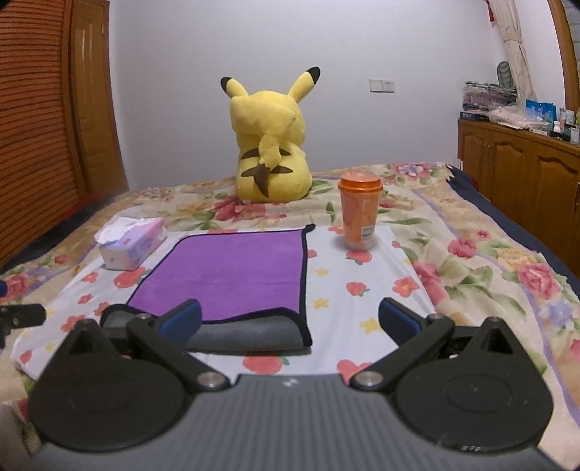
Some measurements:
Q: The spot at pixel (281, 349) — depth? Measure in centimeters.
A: 28.7 centimeters
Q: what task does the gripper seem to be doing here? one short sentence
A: It seems to be folding or spreading out a purple and grey cloth.
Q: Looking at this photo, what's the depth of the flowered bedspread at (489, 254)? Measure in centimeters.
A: 45.7 centimeters
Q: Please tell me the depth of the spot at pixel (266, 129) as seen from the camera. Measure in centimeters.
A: 69.7 centimeters
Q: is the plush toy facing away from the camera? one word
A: Yes
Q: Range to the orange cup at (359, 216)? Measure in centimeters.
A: 46.0 centimeters
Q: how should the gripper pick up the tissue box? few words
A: Grip the sides gently, don't crush it
